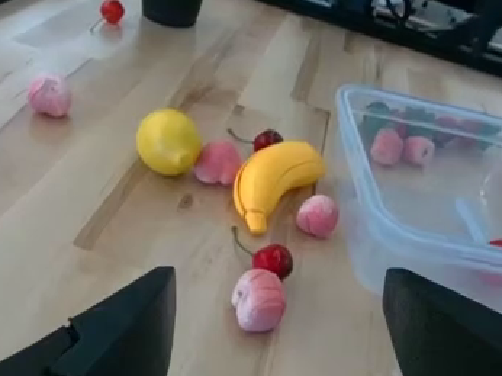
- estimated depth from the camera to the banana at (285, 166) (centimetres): 39
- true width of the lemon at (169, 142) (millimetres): 53
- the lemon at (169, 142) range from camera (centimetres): 38
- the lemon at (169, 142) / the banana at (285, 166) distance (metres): 0.10
